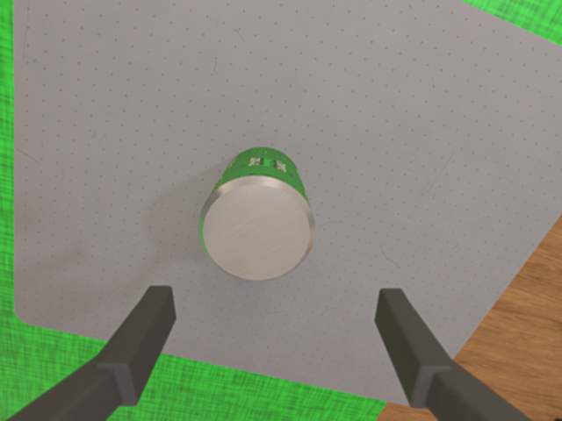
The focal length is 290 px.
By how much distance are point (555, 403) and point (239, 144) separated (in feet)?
8.630

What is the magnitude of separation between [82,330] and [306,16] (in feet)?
1.337

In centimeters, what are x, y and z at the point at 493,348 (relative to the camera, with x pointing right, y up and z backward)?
(118.3, -76.8, -160.4)

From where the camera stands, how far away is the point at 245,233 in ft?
0.584

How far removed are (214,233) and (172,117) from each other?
5.37 inches

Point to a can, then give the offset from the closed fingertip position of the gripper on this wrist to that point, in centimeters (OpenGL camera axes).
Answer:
(257, 217), offset (-1.2, 2.8, -7.3)

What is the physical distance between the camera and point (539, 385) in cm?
172.6

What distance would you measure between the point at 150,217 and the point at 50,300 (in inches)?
6.43

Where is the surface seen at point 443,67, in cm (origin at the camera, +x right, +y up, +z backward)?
(13.8, 12.2, -24.6)

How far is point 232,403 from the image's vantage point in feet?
1.305

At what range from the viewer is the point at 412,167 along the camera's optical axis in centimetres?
27.8

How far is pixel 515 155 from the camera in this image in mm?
276

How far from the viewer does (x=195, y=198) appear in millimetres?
285

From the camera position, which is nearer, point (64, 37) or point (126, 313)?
point (64, 37)

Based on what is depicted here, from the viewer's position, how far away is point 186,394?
389 millimetres

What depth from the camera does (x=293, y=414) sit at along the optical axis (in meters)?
0.410

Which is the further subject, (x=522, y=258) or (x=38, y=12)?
(x=522, y=258)
